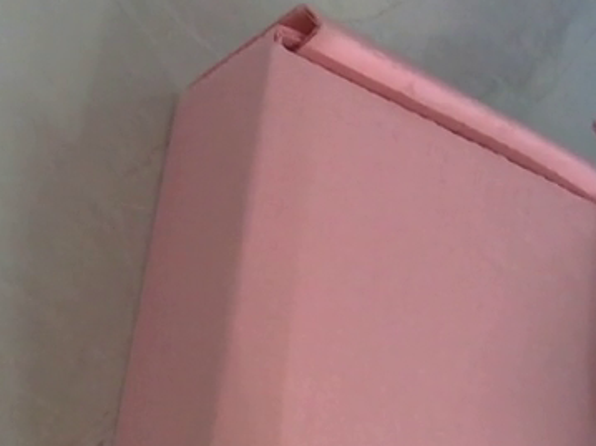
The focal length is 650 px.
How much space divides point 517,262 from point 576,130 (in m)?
0.171

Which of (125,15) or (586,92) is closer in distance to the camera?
(125,15)

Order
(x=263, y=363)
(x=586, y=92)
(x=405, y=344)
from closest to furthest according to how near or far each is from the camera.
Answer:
(x=263, y=363) < (x=405, y=344) < (x=586, y=92)

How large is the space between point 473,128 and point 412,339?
0.149ft

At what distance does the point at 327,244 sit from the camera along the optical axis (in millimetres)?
109

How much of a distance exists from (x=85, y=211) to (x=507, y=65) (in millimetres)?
179

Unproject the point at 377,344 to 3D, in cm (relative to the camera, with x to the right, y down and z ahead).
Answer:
(1.3, 2.1, 11.4)

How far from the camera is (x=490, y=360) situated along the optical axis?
0.440 feet

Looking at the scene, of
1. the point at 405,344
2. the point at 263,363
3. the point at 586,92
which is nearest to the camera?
the point at 263,363

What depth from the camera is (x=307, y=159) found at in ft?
0.360

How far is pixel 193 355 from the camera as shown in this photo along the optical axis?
0.101m

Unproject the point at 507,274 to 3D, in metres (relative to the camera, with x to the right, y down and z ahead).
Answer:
(0.042, 0.011, 0.139)

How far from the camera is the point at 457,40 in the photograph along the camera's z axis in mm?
222

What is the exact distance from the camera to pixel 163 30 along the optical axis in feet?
0.441

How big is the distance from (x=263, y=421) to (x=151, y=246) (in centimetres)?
4.5

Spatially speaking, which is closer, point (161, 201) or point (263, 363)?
point (263, 363)

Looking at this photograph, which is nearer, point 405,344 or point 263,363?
point 263,363

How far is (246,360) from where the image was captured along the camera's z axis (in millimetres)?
96

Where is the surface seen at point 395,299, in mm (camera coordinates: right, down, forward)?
(17, 14, 118)

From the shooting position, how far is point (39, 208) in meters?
0.110

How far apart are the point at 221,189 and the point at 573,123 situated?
0.724 ft

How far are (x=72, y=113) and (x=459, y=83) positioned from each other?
0.140 metres

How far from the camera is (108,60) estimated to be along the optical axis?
0.124 metres
